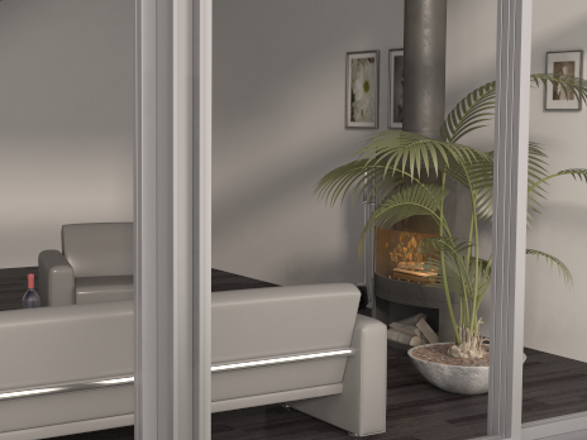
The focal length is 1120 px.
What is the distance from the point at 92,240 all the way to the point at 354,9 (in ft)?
8.88

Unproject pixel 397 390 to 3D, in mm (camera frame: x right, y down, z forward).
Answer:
(551, 898, 5919)

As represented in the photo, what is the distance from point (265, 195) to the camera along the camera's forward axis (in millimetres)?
9698

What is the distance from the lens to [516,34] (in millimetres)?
4643

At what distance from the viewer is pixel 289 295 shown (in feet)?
15.4

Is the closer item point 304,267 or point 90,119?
point 304,267

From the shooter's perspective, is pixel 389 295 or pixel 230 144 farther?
pixel 230 144

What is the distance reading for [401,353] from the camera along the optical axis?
6.83 m

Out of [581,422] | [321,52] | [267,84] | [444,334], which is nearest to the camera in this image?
[581,422]

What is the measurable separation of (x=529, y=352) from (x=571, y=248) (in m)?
0.71

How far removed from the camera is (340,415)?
5.06 m

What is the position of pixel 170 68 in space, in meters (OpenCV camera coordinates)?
(-0.41, -0.51, 3.75)

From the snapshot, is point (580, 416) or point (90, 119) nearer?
point (580, 416)

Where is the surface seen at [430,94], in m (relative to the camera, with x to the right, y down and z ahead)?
(0.84, -0.77, 6.84)

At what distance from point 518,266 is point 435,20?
2.52m

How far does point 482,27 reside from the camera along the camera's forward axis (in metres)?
7.26

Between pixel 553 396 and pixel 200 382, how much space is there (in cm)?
257

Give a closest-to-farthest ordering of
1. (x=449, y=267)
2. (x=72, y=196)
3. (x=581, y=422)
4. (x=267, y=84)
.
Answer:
1. (x=581, y=422)
2. (x=449, y=267)
3. (x=267, y=84)
4. (x=72, y=196)

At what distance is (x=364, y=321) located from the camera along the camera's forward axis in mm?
4939

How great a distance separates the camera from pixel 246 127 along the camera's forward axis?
32.6 ft

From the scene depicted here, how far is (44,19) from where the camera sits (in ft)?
34.3

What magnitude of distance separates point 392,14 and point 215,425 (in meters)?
3.89

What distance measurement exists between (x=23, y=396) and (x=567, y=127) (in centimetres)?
383
